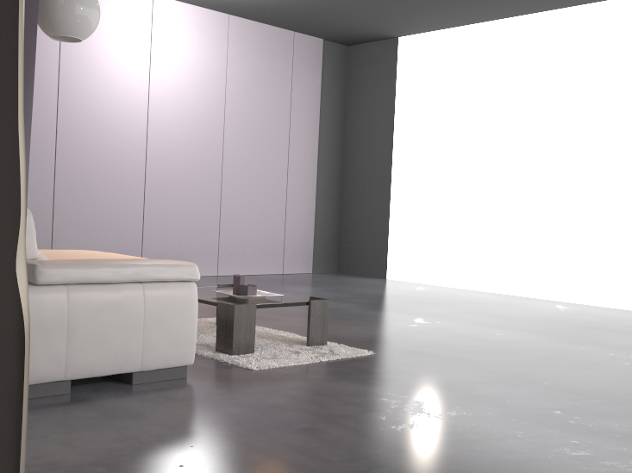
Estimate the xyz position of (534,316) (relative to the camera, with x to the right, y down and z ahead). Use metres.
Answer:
(1.83, 0.67, 6.45)

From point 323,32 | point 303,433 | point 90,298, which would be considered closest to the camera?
point 303,433

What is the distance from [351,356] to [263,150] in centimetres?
528

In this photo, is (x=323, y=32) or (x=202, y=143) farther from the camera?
(x=323, y=32)

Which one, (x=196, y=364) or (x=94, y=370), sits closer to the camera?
(x=94, y=370)

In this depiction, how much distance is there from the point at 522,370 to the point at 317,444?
1.85 metres

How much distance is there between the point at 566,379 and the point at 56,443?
8.38 feet

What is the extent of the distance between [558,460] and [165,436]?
1.32m

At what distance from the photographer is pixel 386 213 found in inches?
376

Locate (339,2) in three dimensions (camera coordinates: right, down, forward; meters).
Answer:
(0.24, -2.46, 7.97)

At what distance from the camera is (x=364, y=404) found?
3.19m

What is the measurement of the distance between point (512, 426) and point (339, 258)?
23.6 ft

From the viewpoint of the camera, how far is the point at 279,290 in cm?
752

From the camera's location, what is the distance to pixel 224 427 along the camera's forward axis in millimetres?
2746

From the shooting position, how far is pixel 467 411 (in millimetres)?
3159

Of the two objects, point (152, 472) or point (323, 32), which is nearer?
point (152, 472)

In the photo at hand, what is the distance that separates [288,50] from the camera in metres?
9.32

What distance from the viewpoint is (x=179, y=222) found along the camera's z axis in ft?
27.5

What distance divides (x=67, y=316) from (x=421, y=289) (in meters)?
5.69

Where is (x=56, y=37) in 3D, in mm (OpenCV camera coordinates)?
(-1267, -973, 3701)

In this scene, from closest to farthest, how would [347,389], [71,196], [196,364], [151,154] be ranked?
[347,389] → [196,364] → [71,196] → [151,154]

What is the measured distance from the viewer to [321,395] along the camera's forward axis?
331cm

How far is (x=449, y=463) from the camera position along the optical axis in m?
2.48
